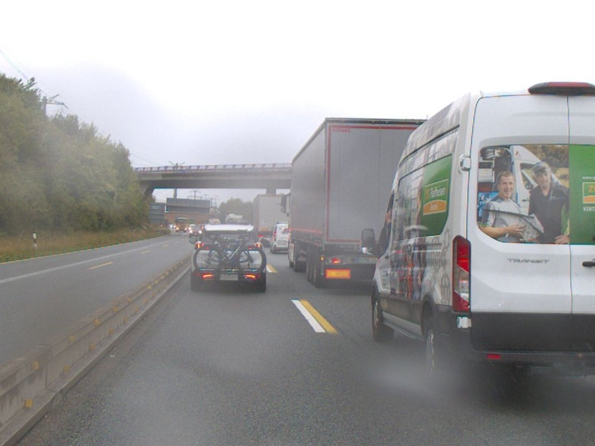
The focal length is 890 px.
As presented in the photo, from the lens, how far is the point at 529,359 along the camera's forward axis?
24.5ft

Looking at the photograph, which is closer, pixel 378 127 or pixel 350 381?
pixel 350 381

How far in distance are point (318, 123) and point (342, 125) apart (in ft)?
1.83

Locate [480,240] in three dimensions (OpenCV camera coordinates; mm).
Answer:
(1553, 140, 7624)

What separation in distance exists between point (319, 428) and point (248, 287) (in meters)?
12.9

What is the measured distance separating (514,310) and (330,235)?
13.1m

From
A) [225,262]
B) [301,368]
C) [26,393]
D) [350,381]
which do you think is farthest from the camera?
[225,262]

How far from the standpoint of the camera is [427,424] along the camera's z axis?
7400mm

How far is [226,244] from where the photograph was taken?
20002 mm

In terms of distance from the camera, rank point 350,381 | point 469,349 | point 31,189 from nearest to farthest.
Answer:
1. point 469,349
2. point 350,381
3. point 31,189

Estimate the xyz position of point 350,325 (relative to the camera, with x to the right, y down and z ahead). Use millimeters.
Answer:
(849, 1581, 14446)

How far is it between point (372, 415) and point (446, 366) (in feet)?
2.57

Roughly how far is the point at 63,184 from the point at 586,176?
66.5 meters

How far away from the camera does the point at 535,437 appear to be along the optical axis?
7.40 metres

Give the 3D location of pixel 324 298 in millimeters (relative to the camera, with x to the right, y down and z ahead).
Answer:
(626, 1651, 20576)

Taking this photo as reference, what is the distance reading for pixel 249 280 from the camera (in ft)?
65.6

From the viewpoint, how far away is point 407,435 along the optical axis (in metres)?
6.73

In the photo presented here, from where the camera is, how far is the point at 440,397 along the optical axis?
25.3 feet

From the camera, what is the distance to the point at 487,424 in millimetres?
7403

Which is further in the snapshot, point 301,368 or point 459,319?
point 301,368

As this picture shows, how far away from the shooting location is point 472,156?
774 cm

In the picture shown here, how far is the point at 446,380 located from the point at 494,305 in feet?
2.40

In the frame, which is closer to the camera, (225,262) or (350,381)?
(350,381)
